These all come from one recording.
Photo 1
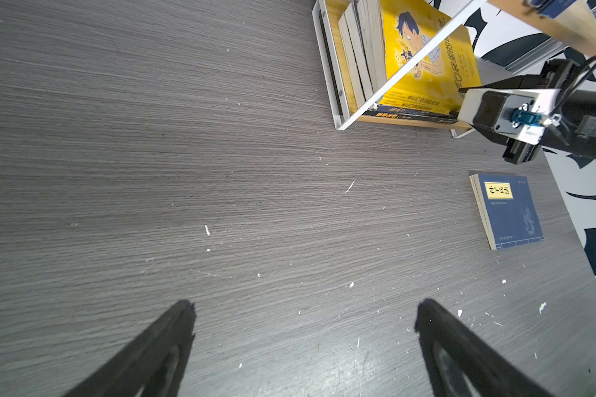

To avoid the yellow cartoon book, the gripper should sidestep left.
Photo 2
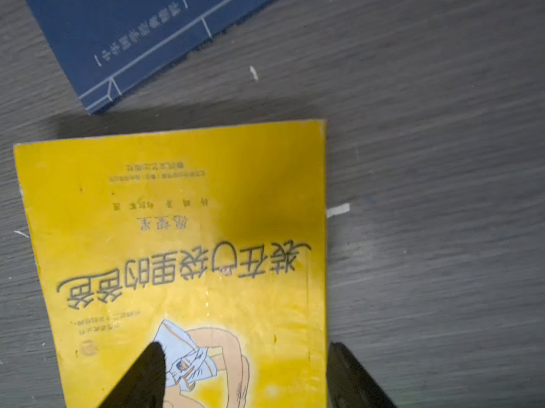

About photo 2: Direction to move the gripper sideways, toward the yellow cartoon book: left.
